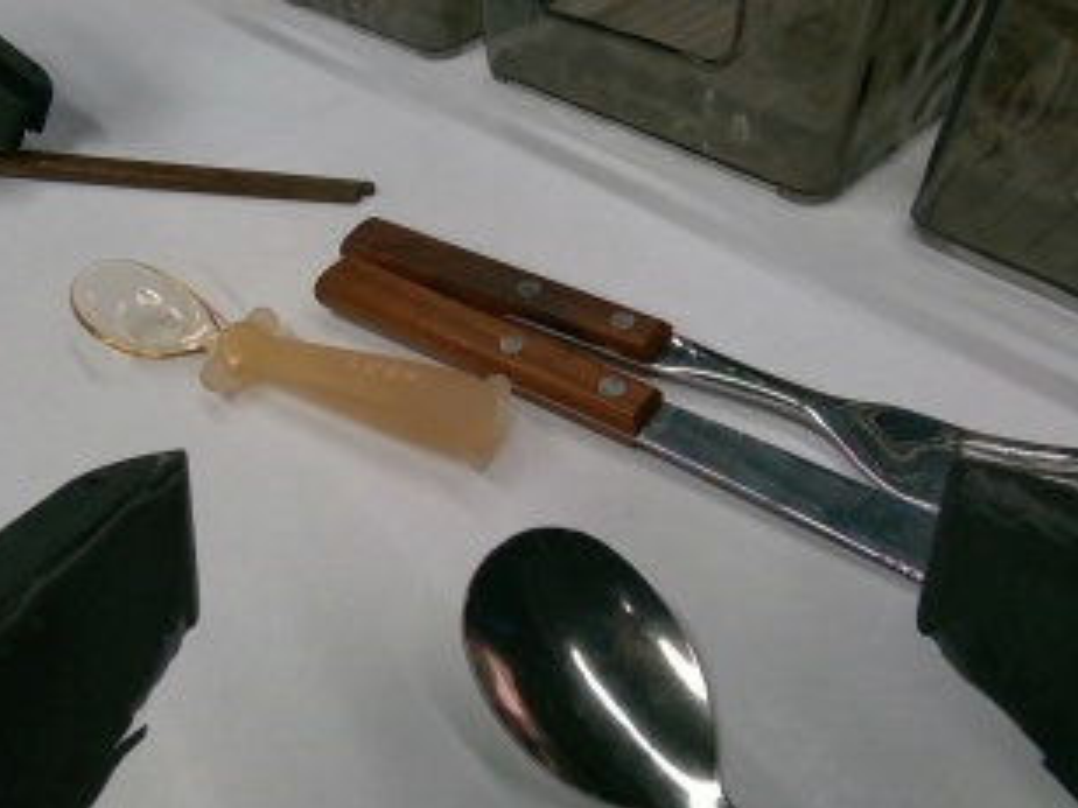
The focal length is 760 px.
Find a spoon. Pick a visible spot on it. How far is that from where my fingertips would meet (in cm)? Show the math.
Where the fingertips would meet: pixel (539, 464), depth ≈ 11.2 cm
Spoon: pixel (586, 666), depth ≈ 12.2 cm
Forward = object depth - fingertip depth = 12.2 - 11.2 = 1.0 cm
Right of the fingertips ≈ 0.8 cm
Down from the fingertips ≈ 3.3 cm
Straight-line distance = √(forward² + right² + down²) = √(1.0² + 0.8² + 3.3²) = 3.5 cm
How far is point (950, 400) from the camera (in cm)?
16.4
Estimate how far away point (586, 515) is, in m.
0.157
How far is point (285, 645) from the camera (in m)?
0.147
